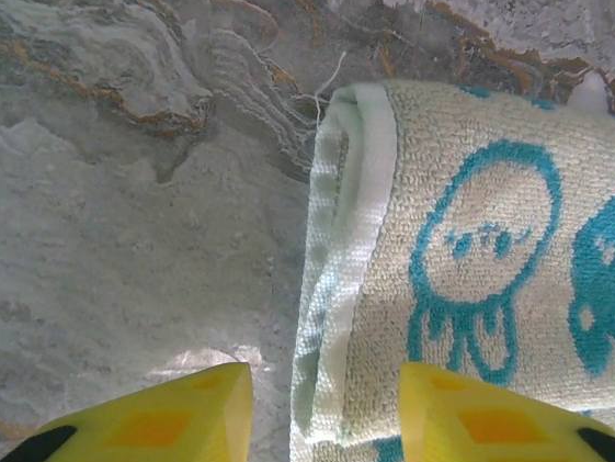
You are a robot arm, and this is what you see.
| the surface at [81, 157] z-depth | 93 mm |
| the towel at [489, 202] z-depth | 100 mm |
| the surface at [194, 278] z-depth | 107 mm |
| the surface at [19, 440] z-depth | 102 mm |
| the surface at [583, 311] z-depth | 126 mm |
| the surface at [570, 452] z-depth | 57 mm |
